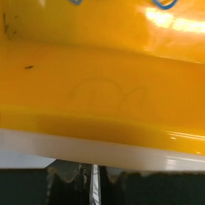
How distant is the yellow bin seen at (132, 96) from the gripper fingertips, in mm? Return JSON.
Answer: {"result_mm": 66}
